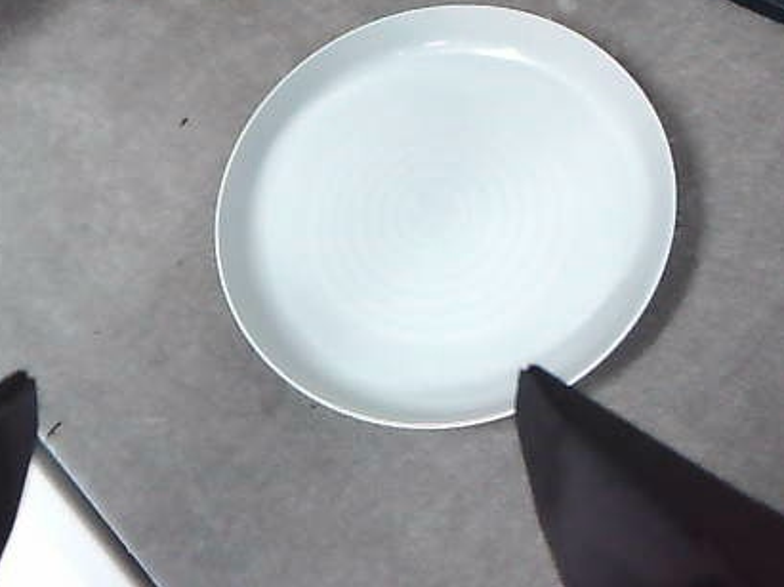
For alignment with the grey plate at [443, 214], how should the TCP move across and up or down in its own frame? You'd move 2.7 inches right and 2.6 inches down.
